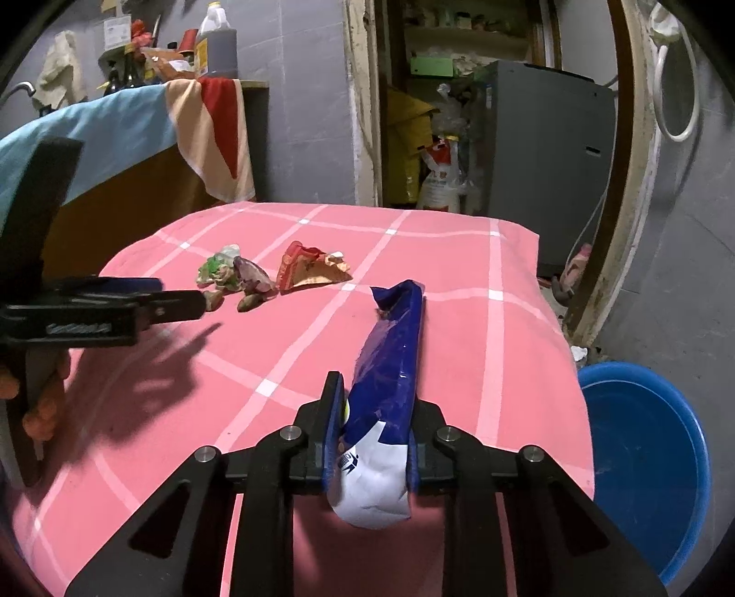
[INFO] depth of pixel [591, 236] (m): 0.798
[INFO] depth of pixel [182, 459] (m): 0.099
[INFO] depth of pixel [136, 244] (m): 0.262
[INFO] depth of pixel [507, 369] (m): 0.123
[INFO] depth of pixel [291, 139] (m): 0.583
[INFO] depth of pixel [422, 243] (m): 0.253
